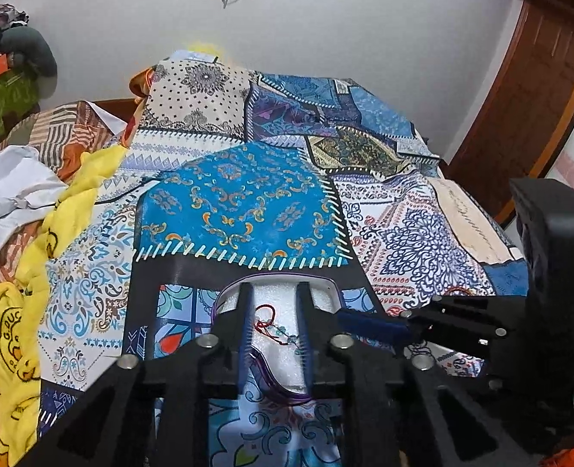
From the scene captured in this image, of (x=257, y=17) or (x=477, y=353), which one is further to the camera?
(x=257, y=17)

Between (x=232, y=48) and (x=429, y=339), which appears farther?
(x=232, y=48)

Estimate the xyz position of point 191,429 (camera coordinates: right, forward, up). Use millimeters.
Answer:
(-21, 45, -46)

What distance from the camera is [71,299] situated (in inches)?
6.92

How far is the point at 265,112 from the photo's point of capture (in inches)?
22.45

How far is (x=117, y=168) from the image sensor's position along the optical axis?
0.37m

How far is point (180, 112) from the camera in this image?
0.46 m

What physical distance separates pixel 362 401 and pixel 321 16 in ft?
5.04

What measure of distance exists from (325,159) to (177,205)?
279 mm

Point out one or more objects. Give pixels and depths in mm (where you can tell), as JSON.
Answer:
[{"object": "red bracelet", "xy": [269, 324]}, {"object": "wooden door", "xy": [550, 77]}, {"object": "tray", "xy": [326, 287], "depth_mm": 208}]

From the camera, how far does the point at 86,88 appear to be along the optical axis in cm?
97.3

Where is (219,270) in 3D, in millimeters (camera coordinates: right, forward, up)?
(-56, 216, -31)

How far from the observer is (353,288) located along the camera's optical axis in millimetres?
248

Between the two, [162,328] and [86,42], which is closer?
[162,328]

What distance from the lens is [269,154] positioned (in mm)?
397

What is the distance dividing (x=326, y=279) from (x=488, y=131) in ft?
7.05

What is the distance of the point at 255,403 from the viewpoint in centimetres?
15.7

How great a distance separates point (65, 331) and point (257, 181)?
26.7 cm
